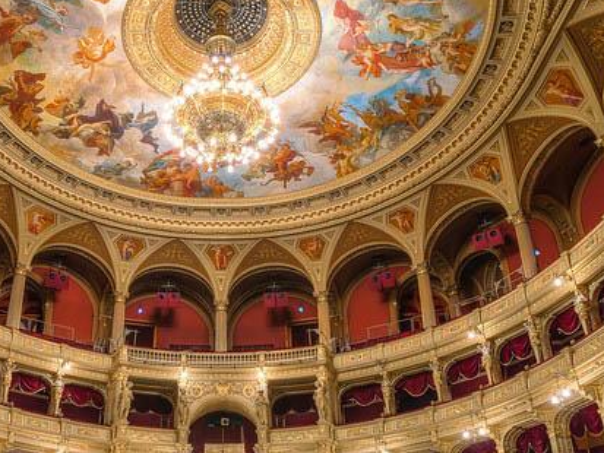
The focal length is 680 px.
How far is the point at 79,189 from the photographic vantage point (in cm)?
2419

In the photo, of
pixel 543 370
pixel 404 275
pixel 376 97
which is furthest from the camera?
pixel 404 275

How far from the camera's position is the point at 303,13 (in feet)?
68.0

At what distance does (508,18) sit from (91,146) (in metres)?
13.2

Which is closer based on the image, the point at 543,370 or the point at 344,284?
the point at 543,370

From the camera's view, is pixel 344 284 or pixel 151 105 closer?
pixel 151 105

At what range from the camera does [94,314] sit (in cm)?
2649

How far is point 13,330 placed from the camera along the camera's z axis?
21993 mm

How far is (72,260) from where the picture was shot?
1041 inches

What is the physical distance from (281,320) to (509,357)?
9.41 m

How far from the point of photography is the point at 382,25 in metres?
20.8

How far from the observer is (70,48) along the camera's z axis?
2013 cm

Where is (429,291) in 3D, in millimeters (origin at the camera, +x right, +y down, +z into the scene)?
(4360, 2409, 24729)

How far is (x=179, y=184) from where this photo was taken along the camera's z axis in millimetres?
25494

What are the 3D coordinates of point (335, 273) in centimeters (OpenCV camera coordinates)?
(123, 200, 2766)

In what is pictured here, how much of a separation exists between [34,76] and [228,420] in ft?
46.0

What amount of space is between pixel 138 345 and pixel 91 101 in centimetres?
999

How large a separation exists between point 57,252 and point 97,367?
208 inches

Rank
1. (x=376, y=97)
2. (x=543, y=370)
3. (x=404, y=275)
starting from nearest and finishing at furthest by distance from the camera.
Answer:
(x=543, y=370) < (x=376, y=97) < (x=404, y=275)

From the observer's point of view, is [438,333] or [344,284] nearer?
[438,333]

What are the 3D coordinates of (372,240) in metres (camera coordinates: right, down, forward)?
(2.54, 0.66, 26.76)

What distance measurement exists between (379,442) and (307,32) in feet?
42.6

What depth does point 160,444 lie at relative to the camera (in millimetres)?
22721
